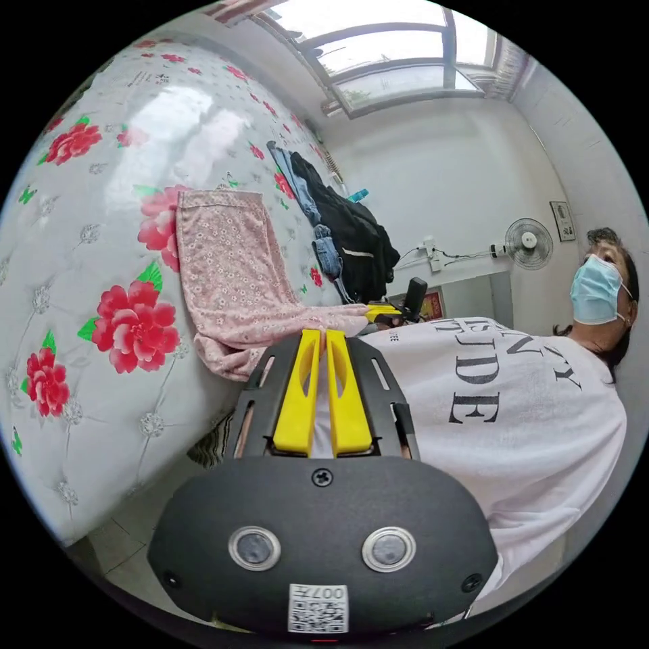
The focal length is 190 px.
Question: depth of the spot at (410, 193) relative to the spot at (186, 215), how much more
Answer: 1.119 meters.

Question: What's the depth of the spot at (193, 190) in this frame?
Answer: 0.245 meters.

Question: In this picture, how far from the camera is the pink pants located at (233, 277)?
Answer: 0.320 meters.

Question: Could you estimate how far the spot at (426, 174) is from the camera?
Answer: 1.229 meters.

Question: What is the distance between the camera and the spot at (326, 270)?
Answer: 0.745 meters.

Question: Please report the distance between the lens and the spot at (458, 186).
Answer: 1.156 meters.

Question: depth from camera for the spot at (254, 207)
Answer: 0.362 meters.

